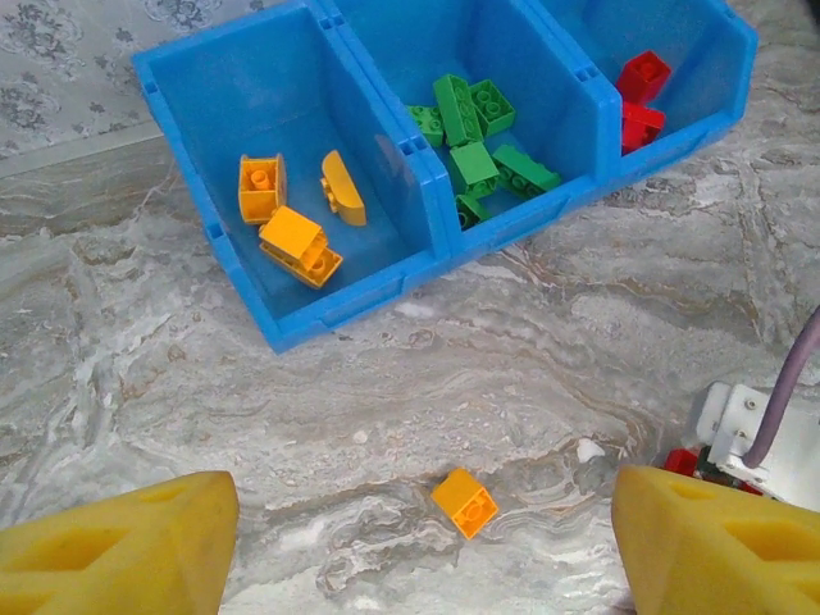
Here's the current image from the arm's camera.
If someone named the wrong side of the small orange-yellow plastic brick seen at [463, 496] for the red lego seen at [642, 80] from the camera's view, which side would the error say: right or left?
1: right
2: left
2
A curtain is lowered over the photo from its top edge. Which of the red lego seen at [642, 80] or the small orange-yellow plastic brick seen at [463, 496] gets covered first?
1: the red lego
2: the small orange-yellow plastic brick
1
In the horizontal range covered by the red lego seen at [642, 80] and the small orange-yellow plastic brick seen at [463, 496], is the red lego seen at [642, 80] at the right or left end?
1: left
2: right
2
